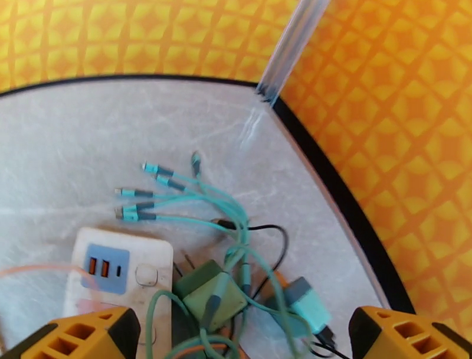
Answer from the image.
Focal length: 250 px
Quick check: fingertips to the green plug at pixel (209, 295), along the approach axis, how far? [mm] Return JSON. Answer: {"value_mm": 43}
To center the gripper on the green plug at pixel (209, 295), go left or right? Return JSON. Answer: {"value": "left"}
